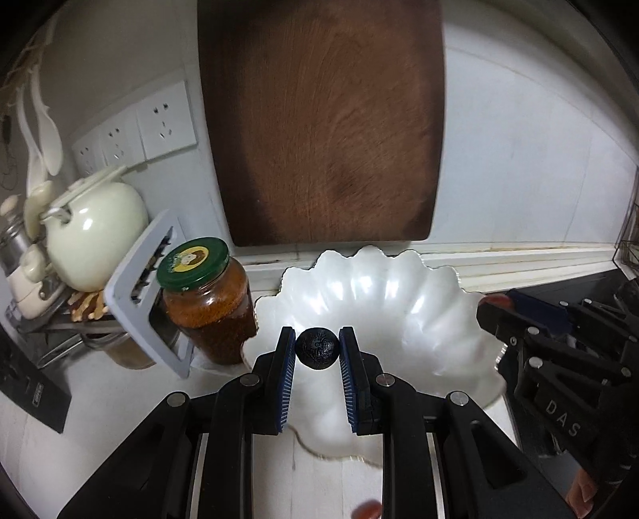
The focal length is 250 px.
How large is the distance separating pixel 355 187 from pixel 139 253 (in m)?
0.252

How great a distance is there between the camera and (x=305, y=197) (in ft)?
0.913

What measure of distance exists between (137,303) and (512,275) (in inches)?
23.22

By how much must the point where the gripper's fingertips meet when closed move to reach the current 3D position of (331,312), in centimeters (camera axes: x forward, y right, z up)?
(19.7, 2.2, -2.2)

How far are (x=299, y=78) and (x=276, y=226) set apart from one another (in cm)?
18.1

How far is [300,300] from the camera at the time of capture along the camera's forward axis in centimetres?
31.3

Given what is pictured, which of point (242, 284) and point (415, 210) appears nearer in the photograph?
point (242, 284)

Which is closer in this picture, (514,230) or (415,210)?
(415,210)

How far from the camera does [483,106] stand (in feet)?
0.688

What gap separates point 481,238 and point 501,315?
306mm

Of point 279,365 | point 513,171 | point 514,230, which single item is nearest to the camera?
point 279,365

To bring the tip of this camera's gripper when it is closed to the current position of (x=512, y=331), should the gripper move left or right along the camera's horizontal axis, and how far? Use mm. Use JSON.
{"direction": "right", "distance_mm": 104}

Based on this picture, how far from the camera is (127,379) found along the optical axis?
265 millimetres

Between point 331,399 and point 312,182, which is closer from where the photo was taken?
point 331,399

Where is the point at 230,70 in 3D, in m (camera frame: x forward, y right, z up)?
(0.181, -0.089, 0.208)

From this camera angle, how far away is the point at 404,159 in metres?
0.243

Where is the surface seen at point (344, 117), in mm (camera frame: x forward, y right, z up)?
(218, 30, 160)

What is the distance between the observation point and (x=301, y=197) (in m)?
0.278

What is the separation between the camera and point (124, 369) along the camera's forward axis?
27.7 centimetres

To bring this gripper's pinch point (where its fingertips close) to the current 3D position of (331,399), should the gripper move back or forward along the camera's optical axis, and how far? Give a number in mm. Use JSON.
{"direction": "forward", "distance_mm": 110}

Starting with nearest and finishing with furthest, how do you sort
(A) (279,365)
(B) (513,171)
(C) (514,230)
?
(A) (279,365) < (B) (513,171) < (C) (514,230)

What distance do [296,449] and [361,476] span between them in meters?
0.074

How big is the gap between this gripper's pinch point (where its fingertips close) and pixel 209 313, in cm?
13.9

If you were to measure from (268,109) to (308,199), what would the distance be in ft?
0.378

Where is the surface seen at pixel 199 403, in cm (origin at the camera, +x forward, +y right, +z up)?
(6.5, -3.8, -4.3)

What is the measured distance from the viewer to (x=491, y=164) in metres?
0.262

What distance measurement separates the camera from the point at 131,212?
23.0 centimetres
